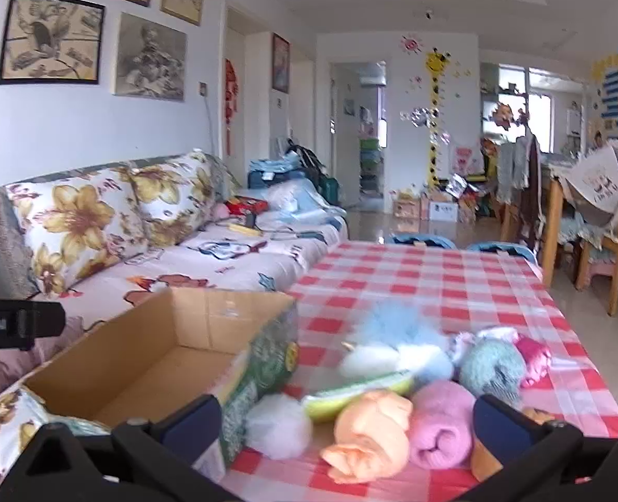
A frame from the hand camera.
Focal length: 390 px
Q: Depth reading at point (551, 36)? Report lengths in metres. Return JSON.
A: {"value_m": 3.1}
Q: How far back from the lens is point (229, 135)? Report lengths in metres. Return JSON.
A: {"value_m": 3.0}
Q: Please tell me whether point (359, 15) or point (194, 153) is farther from the camera. Return JSON.
A: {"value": "point (359, 15)"}
